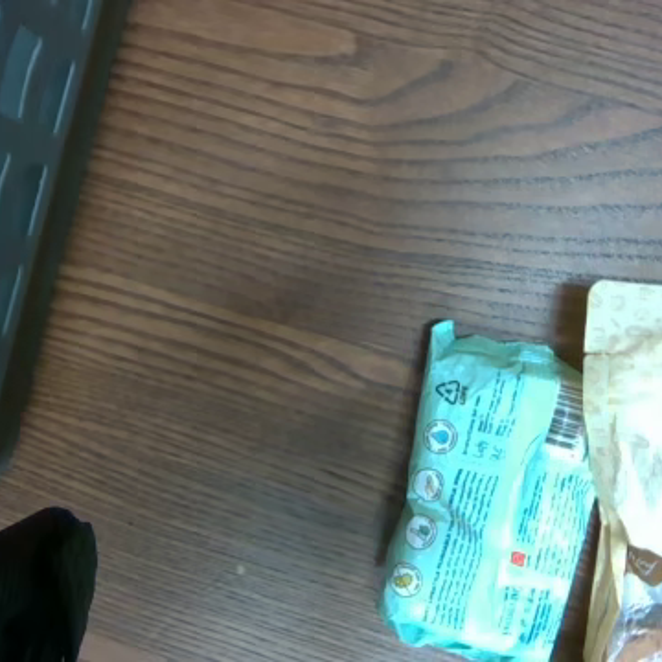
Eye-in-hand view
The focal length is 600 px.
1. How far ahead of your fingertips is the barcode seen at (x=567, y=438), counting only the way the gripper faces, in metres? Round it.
Approximately 0.12m.
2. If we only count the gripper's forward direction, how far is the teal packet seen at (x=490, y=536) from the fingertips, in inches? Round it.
Around 4in forward.
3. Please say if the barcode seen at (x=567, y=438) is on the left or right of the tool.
Looks like right.
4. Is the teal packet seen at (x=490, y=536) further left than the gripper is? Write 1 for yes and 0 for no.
0
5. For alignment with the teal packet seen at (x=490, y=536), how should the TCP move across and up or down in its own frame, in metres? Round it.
Shift 0.04m right and 0.10m down.
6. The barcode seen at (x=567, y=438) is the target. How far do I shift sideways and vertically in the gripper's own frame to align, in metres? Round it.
Shift 0.07m right and 0.06m down.
